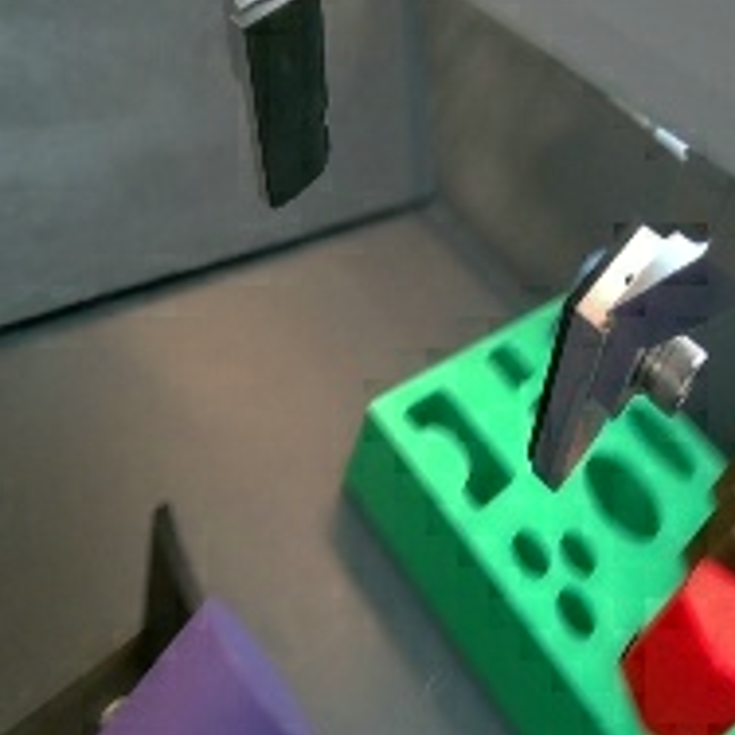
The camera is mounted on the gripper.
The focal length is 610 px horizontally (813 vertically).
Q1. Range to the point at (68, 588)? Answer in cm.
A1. Approx. 28.2 cm

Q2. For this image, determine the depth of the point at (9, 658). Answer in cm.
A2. Approx. 25.6 cm

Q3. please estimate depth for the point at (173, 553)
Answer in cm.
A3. Approx. 23.4 cm

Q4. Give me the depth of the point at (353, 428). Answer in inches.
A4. Approx. 15.9 in

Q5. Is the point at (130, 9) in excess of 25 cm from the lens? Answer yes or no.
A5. Yes

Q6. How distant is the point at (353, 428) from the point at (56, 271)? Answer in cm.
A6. Approx. 19.4 cm

